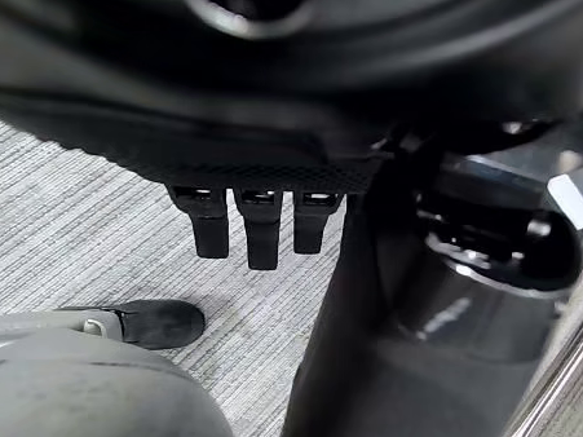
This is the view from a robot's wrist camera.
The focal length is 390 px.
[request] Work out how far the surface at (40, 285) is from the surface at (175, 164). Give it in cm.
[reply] Approximately 57.6 cm.
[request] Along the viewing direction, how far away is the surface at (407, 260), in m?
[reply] Approximately 0.059 m.
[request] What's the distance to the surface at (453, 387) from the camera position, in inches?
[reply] Approximately 2.3 in.
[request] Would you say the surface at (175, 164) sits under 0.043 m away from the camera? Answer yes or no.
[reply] No.
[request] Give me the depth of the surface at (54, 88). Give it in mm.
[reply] Approximately 57 mm.
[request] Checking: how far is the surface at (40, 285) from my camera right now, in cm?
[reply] Approximately 54.8 cm.
